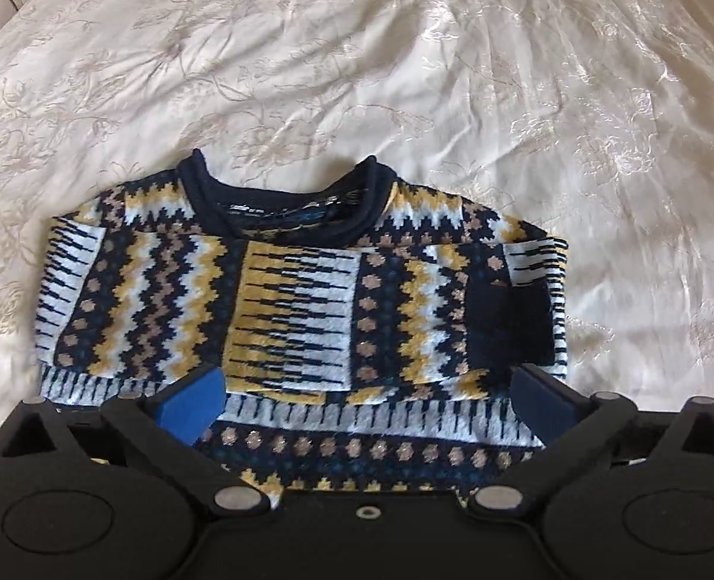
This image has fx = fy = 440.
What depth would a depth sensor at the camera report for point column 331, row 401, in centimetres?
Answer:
29.4
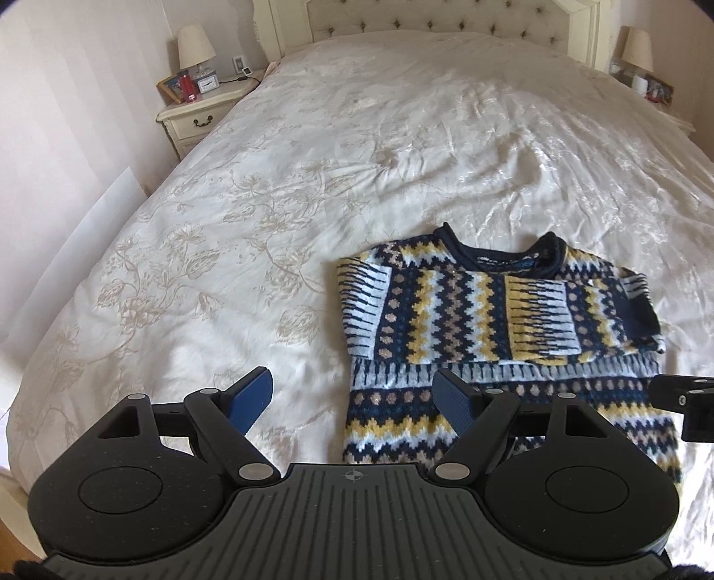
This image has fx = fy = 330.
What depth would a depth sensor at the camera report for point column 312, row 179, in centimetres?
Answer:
56.2
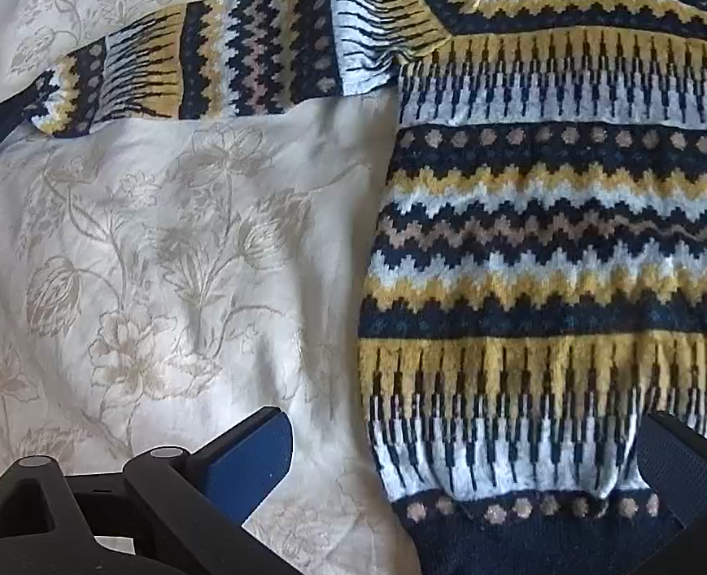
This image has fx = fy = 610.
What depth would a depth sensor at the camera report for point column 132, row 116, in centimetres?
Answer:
43.3
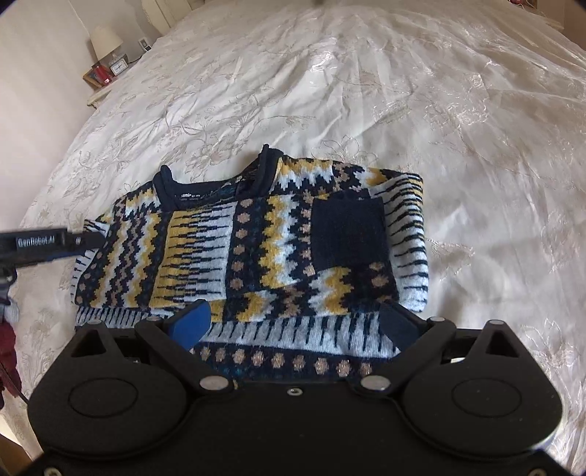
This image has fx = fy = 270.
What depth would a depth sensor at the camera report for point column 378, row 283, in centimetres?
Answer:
19.9
